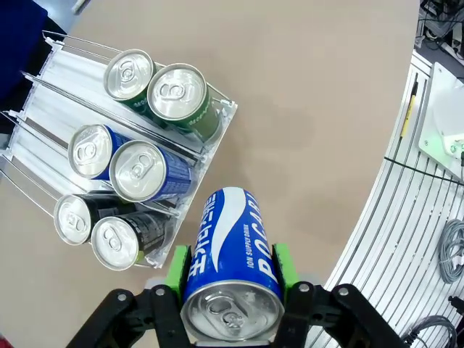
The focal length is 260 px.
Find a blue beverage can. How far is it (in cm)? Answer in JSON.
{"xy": [233, 295], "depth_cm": 10.3}
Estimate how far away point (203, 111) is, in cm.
22.4
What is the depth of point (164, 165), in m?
0.208
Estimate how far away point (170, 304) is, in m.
0.095
